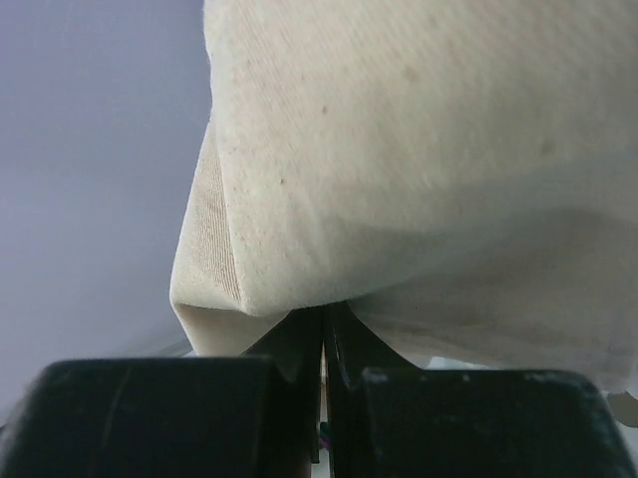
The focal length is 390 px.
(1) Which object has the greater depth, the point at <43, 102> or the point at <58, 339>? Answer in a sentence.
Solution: It's the point at <58, 339>.
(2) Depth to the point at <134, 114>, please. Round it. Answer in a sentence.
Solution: It's 0.58 m away.
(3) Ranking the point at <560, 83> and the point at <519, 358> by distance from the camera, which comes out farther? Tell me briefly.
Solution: Probably the point at <519, 358>.
